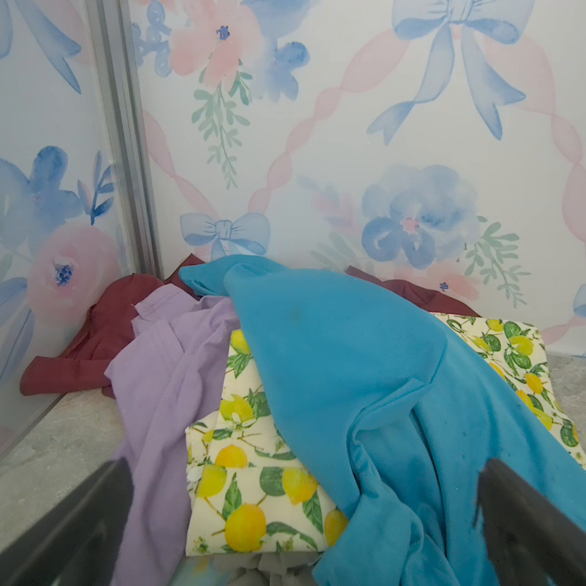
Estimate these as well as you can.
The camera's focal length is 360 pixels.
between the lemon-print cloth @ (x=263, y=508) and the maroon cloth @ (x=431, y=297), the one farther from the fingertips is the maroon cloth.
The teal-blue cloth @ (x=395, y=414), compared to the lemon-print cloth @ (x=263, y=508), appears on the right side in the image.
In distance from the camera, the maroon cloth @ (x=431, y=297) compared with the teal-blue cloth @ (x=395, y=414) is farther.
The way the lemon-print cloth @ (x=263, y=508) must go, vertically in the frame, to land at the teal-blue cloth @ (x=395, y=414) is up.
